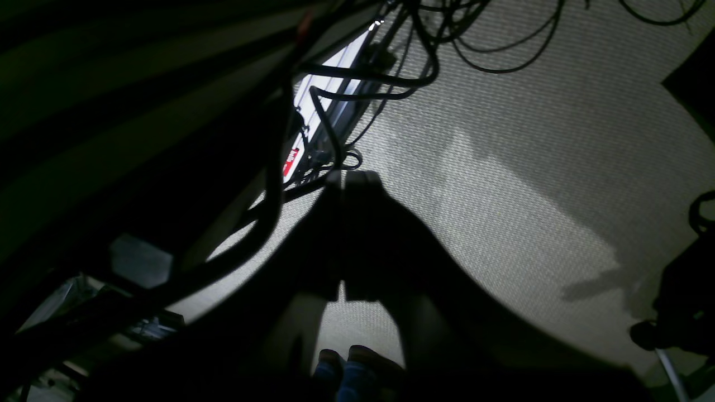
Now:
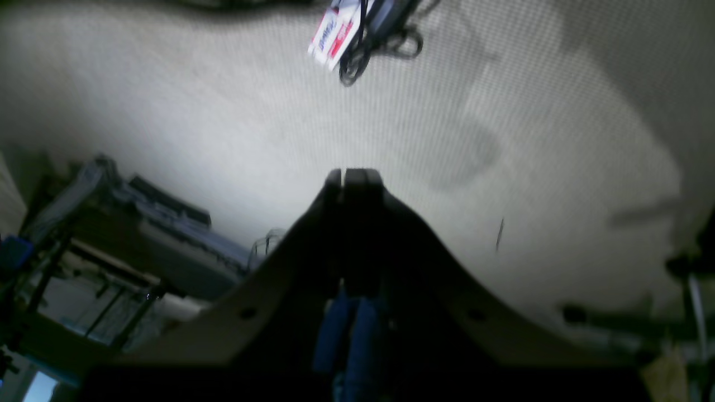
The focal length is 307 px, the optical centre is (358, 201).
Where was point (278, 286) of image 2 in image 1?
on the gripper
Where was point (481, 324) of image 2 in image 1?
on the gripper
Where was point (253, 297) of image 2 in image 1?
on the gripper
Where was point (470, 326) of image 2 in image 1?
on the gripper
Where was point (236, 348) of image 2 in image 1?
on the gripper
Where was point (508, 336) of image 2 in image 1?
on the gripper
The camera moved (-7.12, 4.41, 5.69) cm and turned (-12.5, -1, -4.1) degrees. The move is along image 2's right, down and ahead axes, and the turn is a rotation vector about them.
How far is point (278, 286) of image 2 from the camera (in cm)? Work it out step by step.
Match in image 1: it moves with the camera, so can't triangulate
Estimated depth ≈ 6.7 cm
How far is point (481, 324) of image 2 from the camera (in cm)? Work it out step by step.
Match in image 1: it moves with the camera, so can't triangulate
Estimated depth ≈ 5.5 cm
